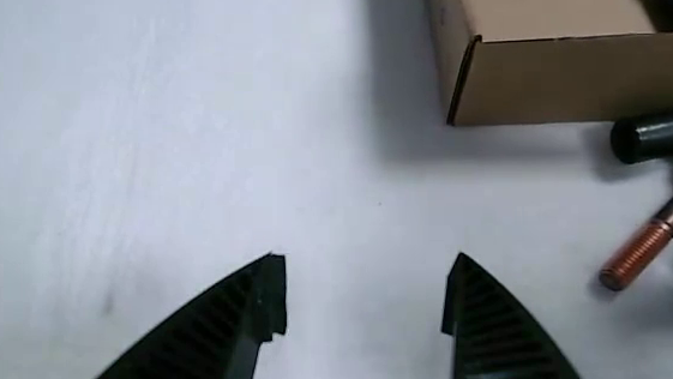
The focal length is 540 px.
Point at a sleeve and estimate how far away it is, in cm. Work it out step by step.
Location: (653, 134)
Edge pixels: (650, 115), (658, 157)
Size in the image = sqrt((658 - 650)^2 + (157 - 115)^2) = 43 px
Actual size: about 1.6 cm
Distance = focal length * actual size / size in the image = 540 * 1.6 / 43 = 20.1 cm
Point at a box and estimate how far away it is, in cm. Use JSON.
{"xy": [551, 79], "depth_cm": 19.9}
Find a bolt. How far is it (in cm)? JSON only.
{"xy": [647, 241], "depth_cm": 19.0}
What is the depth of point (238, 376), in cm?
10.0
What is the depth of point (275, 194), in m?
0.215
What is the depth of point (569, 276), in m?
0.192
